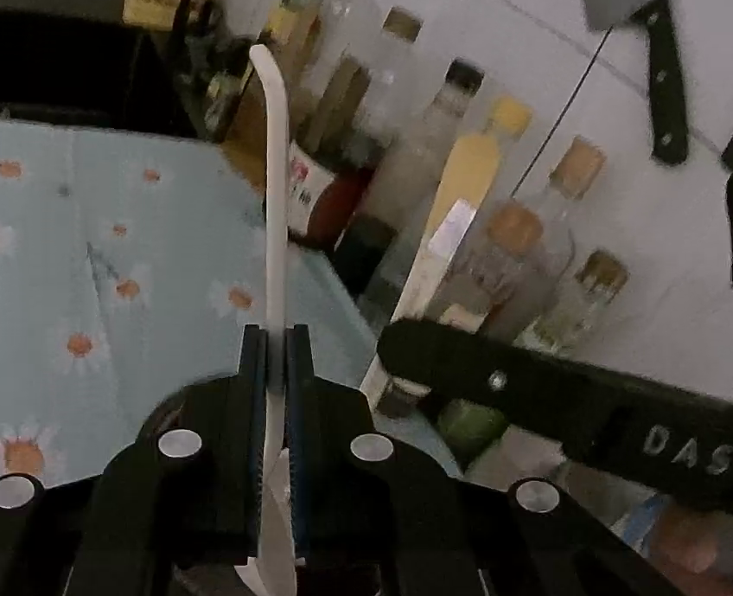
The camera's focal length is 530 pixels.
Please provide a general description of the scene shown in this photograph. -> A black gripper holds a slender white utensil upright in front of a light blue surface decorated with daisies. Several glass bottles, some with cork-like stoppers, stand beside a pale tiled wall. A dark-handled implement is visible near the upper right corner.
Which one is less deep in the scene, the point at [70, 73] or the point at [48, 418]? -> point at [48, 418]
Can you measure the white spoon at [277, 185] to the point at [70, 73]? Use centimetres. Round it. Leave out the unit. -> 91
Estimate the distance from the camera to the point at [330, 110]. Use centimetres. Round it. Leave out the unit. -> 48
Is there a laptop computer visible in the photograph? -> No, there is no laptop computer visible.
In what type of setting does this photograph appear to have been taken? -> A domestic kitchen
